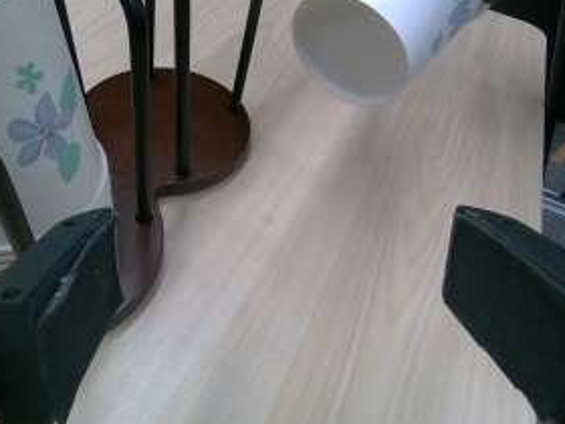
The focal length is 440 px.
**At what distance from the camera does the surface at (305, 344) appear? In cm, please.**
The camera is 20.5 centimeters from the surface at (305, 344).

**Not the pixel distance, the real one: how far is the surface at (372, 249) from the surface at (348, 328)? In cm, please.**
About 5.1 centimeters apart.

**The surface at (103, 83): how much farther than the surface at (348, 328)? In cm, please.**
The gap is 5.5 centimeters.

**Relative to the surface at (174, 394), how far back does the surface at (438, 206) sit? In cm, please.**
About 10.1 centimeters.

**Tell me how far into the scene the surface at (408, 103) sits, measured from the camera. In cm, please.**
Estimated at 34.3 centimeters.

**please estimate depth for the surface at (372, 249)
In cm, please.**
It's 24.7 centimeters away.

